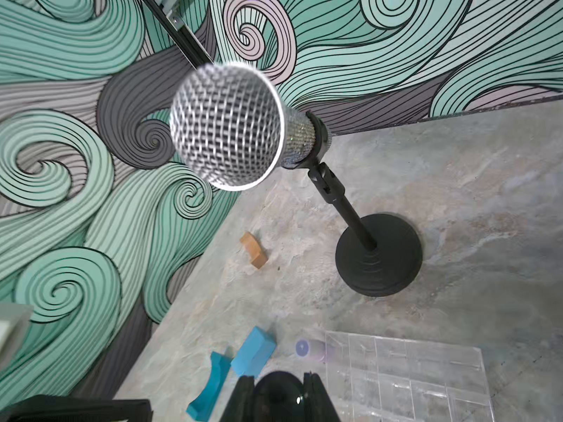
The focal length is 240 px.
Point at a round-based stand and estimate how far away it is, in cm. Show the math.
Pixel: (381, 271)
Edges: (344, 280), (414, 230)
Span in pixels = √((414 - 344)² + (280 - 230)²) = 86 px
Actual span ≈ 10.2 cm
Distance from the camera = focal length · actual span / span in pixels = 240 · 10.2 / 86 = 28.5 cm
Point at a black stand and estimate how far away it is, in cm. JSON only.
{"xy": [379, 249], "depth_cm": 29.5}
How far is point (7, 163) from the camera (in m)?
0.363
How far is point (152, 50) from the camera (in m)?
0.504
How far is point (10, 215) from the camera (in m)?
0.366
